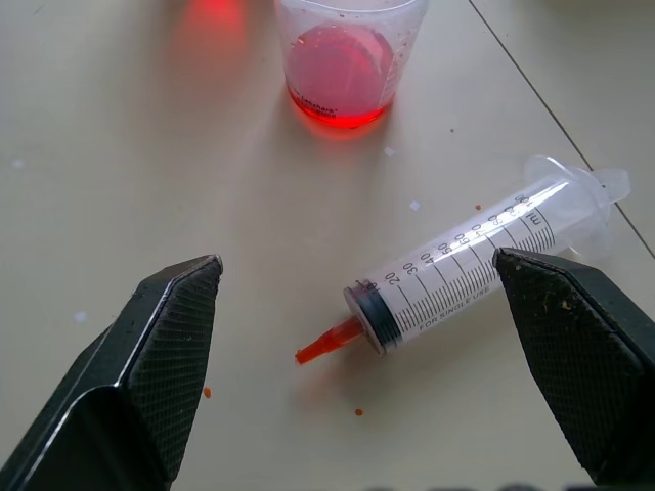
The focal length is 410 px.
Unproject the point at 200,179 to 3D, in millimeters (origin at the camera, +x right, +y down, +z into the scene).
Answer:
(-73, -39, 243)

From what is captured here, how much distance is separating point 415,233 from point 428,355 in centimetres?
6.8

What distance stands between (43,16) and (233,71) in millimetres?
138

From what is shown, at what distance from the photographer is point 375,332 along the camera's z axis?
19.1 cm

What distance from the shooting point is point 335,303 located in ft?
0.735

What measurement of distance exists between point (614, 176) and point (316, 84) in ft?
0.623

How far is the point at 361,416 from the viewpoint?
20.9 cm

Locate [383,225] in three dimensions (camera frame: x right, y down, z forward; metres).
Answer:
(0.035, -0.011, 0.237)

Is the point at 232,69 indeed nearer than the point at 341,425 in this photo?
No

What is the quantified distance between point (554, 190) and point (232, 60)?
213 millimetres

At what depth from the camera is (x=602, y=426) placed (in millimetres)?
65

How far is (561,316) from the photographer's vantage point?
0.074 meters

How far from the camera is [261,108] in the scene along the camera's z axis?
0.838 ft

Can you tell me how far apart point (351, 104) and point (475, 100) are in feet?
0.291

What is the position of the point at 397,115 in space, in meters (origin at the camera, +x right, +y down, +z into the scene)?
(0.047, -0.082, 0.255)

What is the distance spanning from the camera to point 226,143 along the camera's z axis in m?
0.249

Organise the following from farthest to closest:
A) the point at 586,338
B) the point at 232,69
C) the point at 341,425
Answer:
the point at 232,69 > the point at 341,425 > the point at 586,338

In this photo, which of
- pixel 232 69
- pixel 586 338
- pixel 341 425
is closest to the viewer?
pixel 586 338

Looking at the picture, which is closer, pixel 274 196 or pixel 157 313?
pixel 157 313

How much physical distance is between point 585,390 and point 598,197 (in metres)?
0.220

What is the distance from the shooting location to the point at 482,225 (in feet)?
0.704

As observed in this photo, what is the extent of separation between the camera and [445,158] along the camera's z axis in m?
0.249
